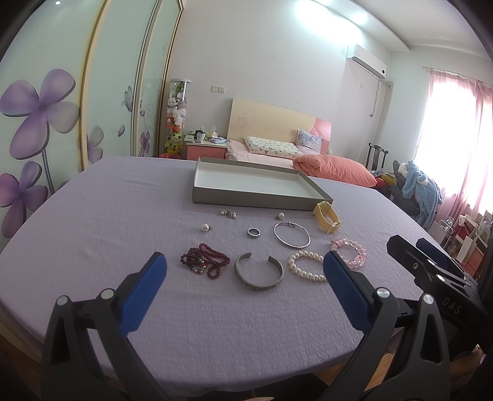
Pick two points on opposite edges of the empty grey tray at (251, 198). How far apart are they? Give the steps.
Actual size ≈ 34.2 cm
Opposite edges: (193, 179), (322, 188)
Apparent size = √((322 − 193)² + (188 − 179)²) = 129 px
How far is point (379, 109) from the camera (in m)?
2.48
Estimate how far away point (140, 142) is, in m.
1.50
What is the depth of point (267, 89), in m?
2.13
